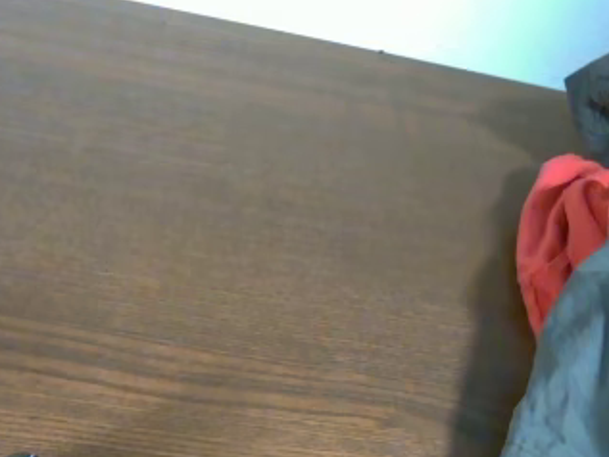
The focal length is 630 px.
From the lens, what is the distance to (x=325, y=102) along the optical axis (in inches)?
19.86

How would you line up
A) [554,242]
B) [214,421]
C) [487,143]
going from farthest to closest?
[487,143]
[554,242]
[214,421]

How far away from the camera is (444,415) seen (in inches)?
11.28

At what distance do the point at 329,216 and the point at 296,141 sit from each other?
0.273 ft

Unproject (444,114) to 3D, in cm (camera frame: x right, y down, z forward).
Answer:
(12.0, -9.7, 53.0)

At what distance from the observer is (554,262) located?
0.339 meters

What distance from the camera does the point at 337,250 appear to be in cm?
36.4

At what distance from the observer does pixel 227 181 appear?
1.302 feet

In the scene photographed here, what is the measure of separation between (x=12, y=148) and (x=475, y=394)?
30.0cm

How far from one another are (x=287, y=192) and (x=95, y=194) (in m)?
0.114

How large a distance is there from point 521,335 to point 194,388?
18.1 centimetres

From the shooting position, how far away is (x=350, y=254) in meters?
0.365

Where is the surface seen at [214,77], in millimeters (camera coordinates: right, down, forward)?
(-70, -118, 500)

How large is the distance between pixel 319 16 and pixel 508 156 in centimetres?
22.4

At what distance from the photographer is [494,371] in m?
0.314

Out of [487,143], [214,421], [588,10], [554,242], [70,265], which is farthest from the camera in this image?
[588,10]

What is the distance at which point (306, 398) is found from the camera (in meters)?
0.281

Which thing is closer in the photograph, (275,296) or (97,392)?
(97,392)

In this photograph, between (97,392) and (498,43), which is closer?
(97,392)

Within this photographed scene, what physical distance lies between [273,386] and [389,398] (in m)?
0.055

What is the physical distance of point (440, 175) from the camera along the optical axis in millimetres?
451

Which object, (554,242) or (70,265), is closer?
(70,265)

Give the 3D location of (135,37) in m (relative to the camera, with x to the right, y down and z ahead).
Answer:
(-0.137, -0.156, 0.527)
